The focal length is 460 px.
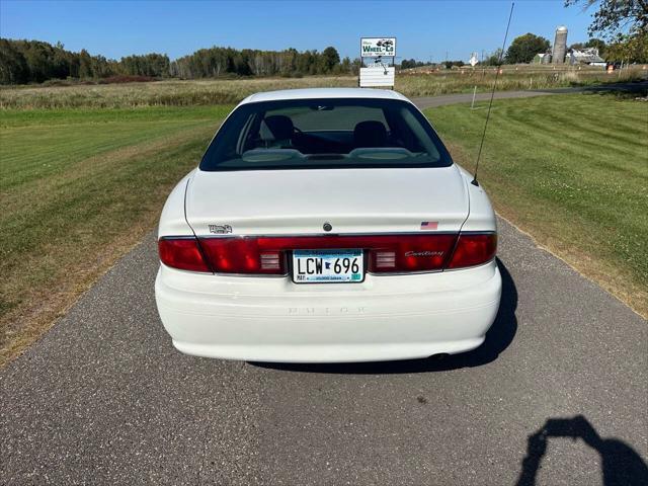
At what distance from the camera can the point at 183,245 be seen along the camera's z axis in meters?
2.20

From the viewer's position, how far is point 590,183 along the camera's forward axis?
7895mm

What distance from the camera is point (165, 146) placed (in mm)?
12531

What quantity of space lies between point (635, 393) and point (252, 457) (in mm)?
2127

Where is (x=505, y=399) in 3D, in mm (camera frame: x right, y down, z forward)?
(1010, 869, 2551)

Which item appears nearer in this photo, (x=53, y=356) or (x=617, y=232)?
(x=53, y=356)

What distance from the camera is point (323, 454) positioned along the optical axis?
7.16 feet

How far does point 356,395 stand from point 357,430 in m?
0.27

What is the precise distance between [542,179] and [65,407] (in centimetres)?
805

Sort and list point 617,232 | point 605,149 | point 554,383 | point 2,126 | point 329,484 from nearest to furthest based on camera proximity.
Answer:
point 329,484 → point 554,383 → point 617,232 → point 605,149 → point 2,126

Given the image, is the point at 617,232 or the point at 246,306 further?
the point at 617,232

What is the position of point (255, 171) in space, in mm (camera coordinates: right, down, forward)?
(-393, -411, 2643)

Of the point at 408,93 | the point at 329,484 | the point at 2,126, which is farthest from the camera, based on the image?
the point at 408,93

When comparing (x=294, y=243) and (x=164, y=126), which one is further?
(x=164, y=126)

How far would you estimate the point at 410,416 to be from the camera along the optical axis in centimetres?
242

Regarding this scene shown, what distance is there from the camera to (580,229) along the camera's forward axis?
5.48 metres

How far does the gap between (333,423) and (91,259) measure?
3.43m

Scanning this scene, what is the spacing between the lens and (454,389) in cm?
264

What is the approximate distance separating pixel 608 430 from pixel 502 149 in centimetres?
1035

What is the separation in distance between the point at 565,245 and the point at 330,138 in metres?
2.77

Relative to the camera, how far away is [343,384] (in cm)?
269

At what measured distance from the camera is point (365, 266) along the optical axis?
220 cm

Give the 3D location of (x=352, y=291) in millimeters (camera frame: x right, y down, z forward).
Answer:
(138, 231, 2201)
